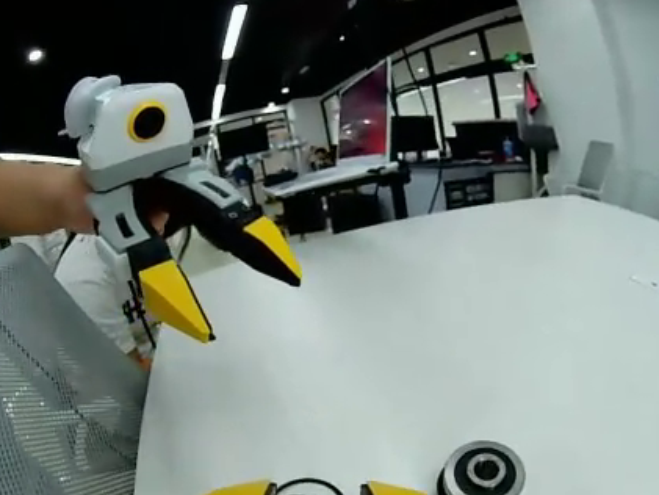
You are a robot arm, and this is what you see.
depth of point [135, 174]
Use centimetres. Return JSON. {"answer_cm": 19.4}
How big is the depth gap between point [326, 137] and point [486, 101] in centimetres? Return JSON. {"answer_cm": 193.6}
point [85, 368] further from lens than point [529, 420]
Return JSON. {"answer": true}
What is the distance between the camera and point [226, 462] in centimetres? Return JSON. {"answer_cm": 16.2}
